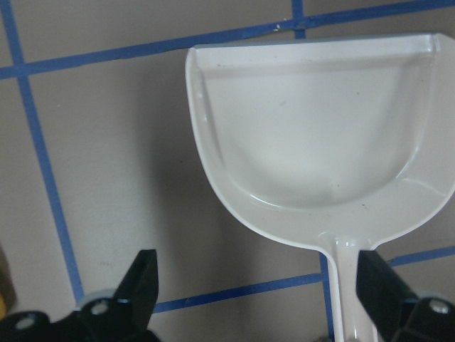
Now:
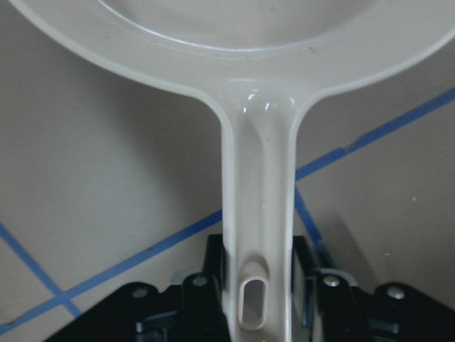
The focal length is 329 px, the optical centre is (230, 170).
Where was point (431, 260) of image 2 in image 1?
out of view
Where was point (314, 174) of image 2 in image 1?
hidden
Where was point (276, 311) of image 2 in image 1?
out of view
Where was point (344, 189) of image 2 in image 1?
hidden
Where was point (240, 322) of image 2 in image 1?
out of view
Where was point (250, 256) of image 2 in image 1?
out of view
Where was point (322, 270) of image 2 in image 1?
on the gripper
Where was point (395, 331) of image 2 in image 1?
on the gripper
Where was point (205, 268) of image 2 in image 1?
on the gripper
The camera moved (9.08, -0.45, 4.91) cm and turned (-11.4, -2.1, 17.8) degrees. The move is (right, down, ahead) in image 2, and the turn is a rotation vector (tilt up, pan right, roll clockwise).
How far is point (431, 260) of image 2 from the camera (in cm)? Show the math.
Same point in image 1: out of view, so can't triangulate
Depth ≈ 31.2 cm
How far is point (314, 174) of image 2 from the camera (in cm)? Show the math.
Same point in image 1: hidden, so can't triangulate
Depth ≈ 27.9 cm
